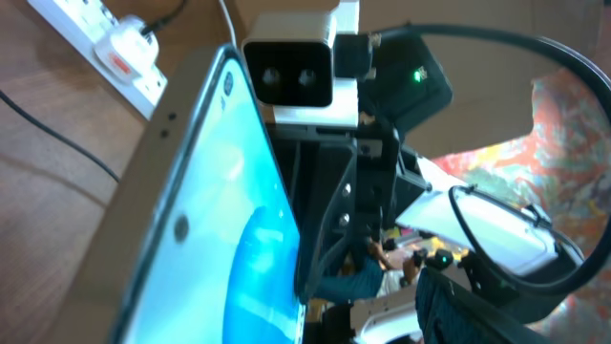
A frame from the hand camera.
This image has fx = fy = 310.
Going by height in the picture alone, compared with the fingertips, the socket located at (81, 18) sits higher.
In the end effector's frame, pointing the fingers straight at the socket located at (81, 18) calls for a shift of 21.7 centimetres to the left and 7.6 centimetres up.
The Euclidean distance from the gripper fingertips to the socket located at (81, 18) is 34.8 centimetres.
